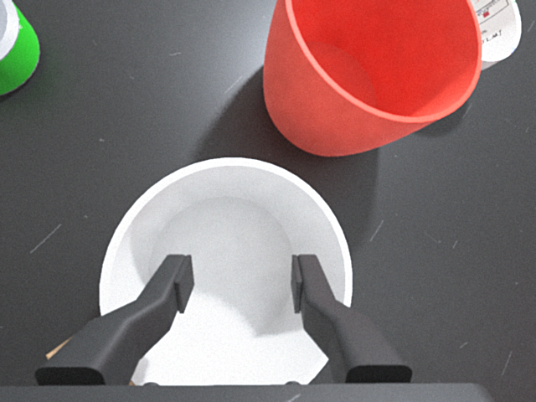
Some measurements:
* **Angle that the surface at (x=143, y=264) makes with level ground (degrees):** 83
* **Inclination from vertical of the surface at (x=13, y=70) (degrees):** 0
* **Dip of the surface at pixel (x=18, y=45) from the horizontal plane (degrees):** 89
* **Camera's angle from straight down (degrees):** 17
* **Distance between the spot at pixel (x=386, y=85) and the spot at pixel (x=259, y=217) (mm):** 193
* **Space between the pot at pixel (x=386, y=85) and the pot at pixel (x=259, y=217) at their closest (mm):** 51
